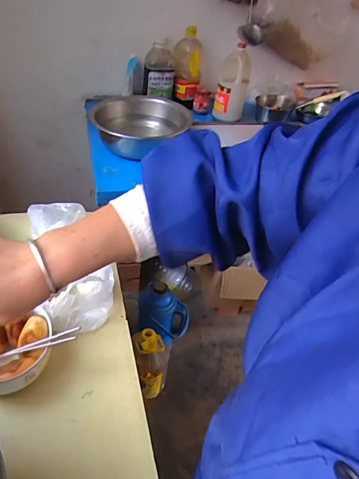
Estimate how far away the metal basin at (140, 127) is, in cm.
134.6
